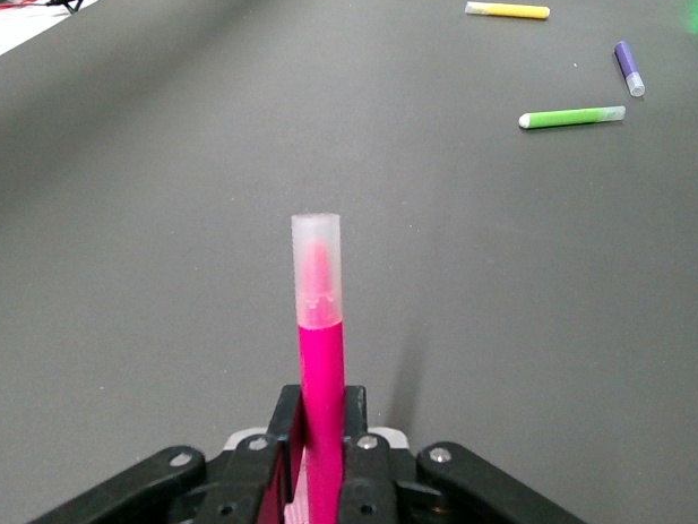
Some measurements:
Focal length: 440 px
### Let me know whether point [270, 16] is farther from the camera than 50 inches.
nope

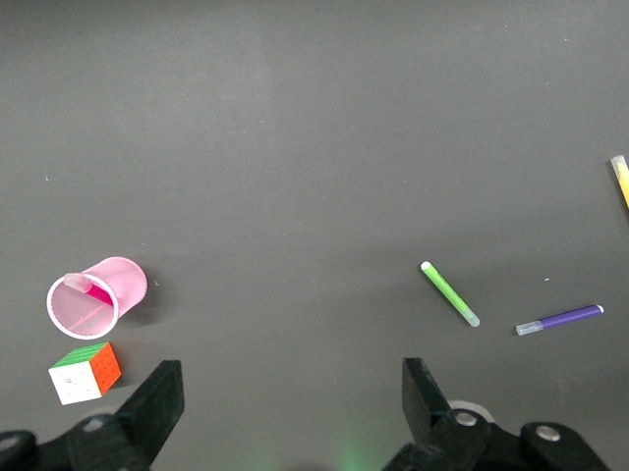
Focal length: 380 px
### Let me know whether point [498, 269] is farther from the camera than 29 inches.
nope

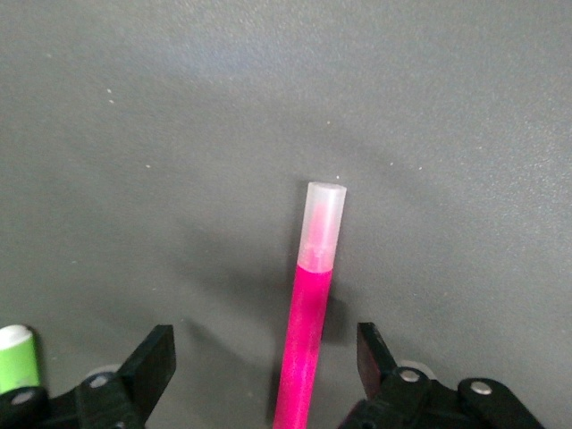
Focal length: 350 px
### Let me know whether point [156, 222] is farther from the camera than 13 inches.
nope

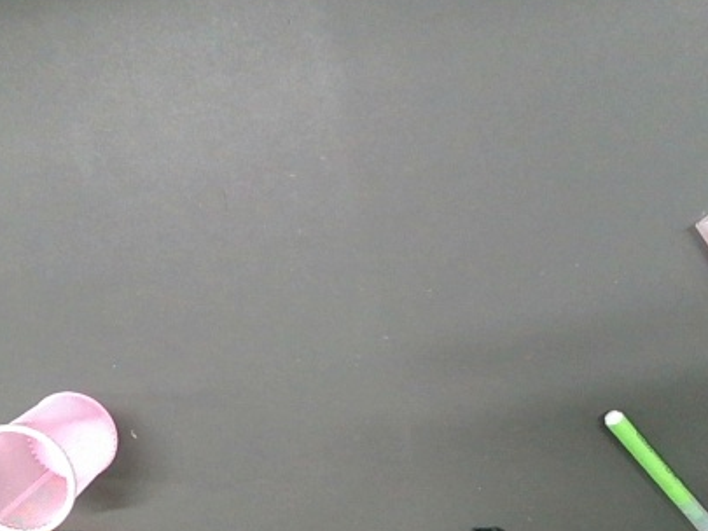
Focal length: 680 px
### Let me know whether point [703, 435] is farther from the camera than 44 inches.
nope

